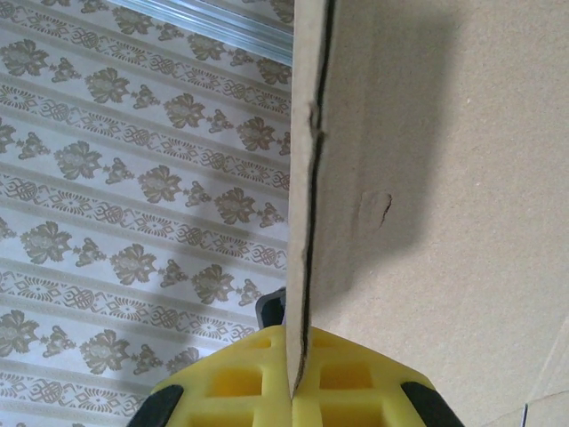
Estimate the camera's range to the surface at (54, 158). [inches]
22.3 in.
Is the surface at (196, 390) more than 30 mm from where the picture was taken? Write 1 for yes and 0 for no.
1
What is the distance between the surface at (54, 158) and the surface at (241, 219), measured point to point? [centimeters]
32.3 cm.
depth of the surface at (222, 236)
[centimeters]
61.0 cm.
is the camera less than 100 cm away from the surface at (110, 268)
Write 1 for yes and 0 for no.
1
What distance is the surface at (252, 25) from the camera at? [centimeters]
63.9 cm.
